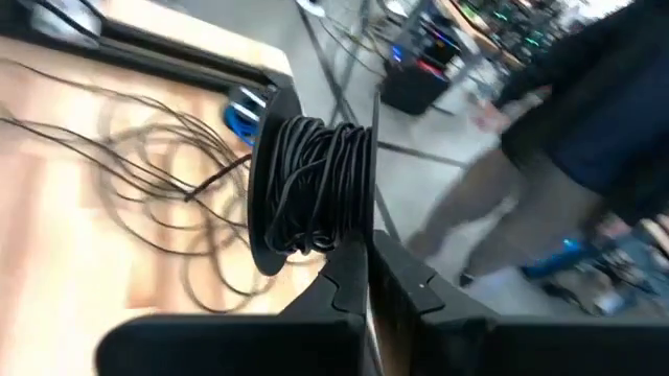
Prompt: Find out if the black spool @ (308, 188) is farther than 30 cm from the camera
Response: No

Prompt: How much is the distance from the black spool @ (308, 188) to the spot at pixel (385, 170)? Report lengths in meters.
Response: 2.090 m

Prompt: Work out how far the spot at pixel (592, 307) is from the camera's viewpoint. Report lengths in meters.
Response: 2.567 m

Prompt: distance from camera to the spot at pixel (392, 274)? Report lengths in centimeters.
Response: 7.3 cm

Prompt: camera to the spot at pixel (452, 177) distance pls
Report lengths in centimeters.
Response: 264.9 cm

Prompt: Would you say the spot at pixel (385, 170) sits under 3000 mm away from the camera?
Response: Yes

